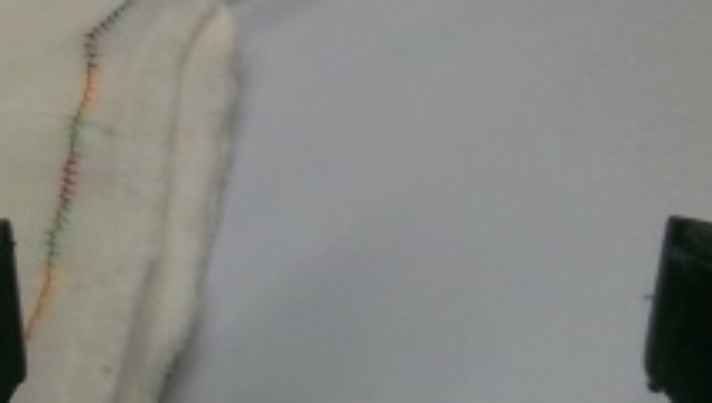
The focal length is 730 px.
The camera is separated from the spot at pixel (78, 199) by 177 mm.
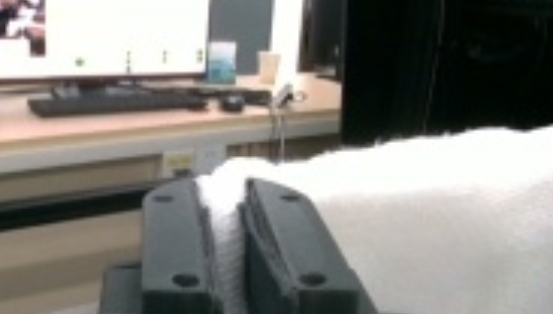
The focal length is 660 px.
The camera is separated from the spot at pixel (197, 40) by 1764 mm.
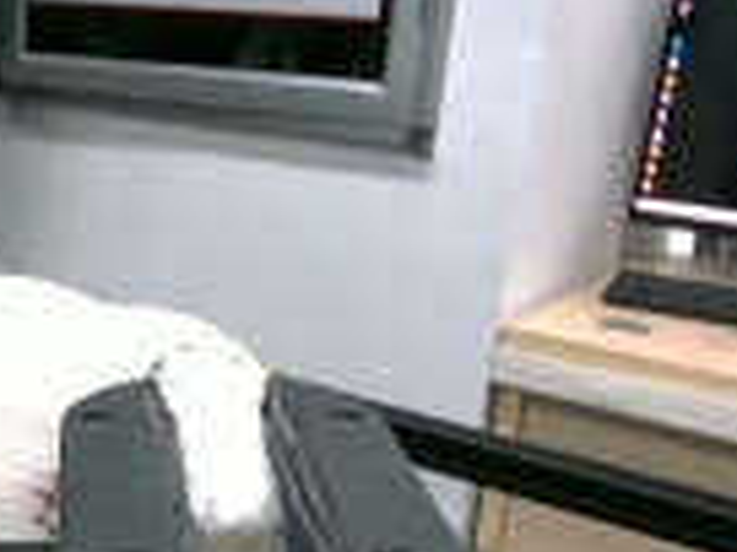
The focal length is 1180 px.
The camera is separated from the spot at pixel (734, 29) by 1592 mm.
